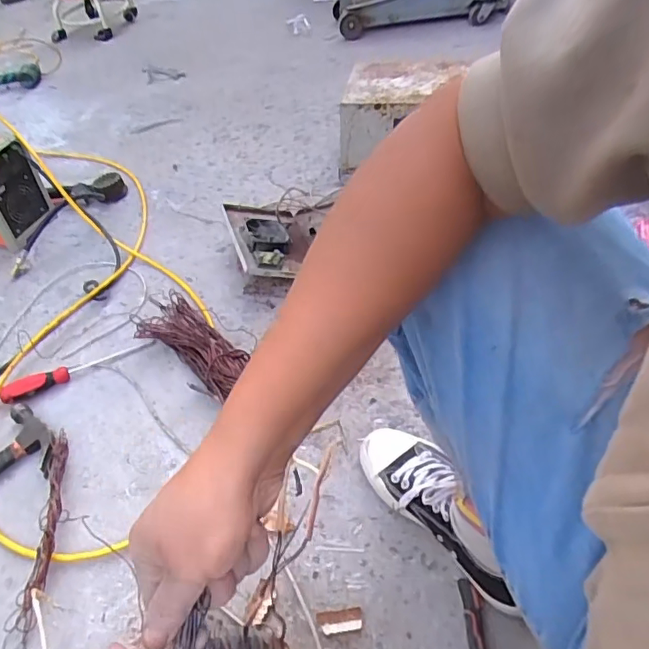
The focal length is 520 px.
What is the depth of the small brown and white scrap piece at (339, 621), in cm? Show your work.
Opposite edges: (317, 625), (363, 617)
Physical span ≈ 5.0 cm
Span in pixels = √((363 - 317)² + (625 - 617)²) = 47 px
Distance = focal length · physical span / span in pixels = 520 · 5.0 / 47 = 55.3 cm
